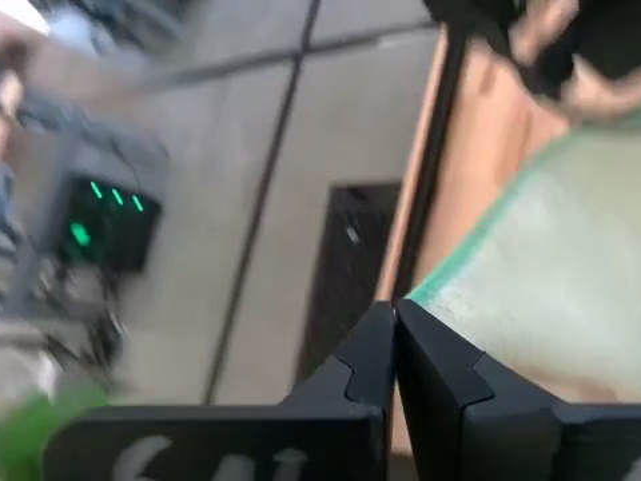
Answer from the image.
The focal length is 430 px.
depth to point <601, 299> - 36 cm.
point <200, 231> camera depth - 235 cm.
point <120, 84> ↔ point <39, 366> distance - 220 cm.
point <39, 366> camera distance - 287 cm.
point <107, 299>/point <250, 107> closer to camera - Point <250, 107>.
